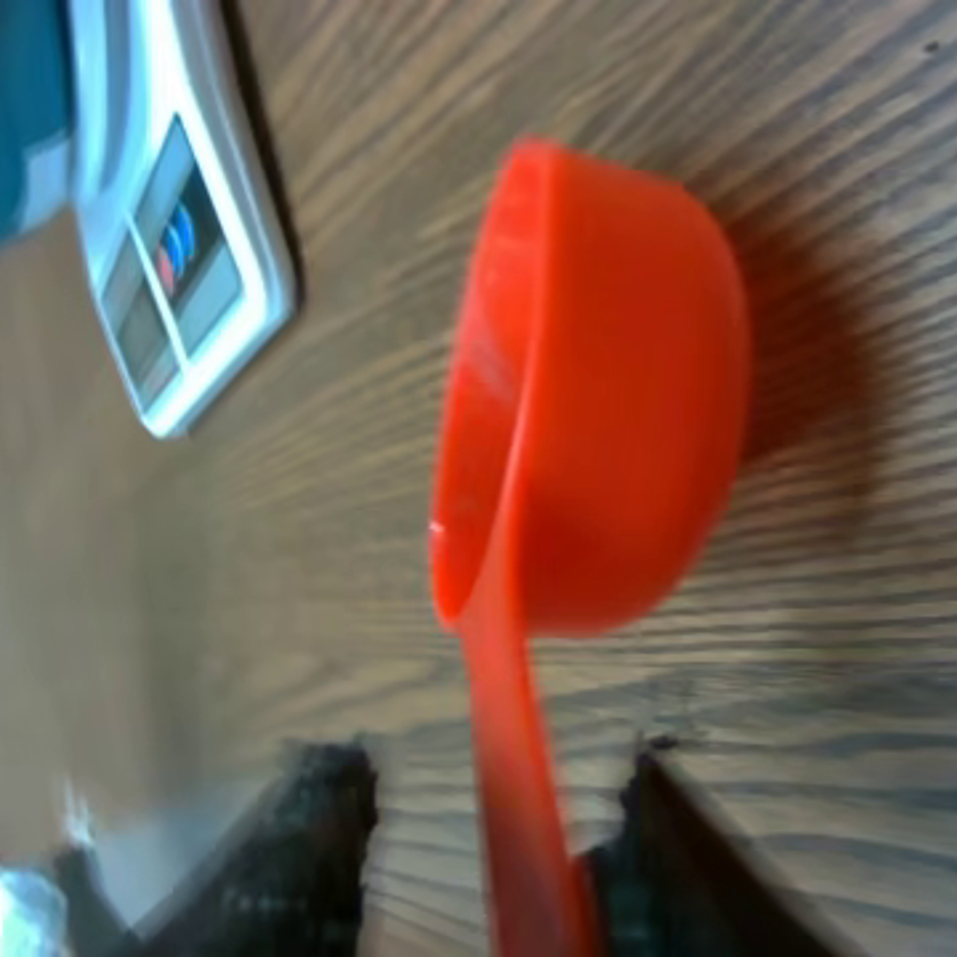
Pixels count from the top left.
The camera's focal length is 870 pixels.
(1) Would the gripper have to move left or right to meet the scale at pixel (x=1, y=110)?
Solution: left
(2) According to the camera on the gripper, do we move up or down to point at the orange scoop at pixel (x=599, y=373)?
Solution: up
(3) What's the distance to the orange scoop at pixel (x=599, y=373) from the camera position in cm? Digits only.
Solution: 9.1
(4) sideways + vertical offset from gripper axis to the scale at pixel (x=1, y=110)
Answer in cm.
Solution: left by 14.2 / up by 6.5
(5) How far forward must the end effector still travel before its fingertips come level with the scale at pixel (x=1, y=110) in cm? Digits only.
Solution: 18.7
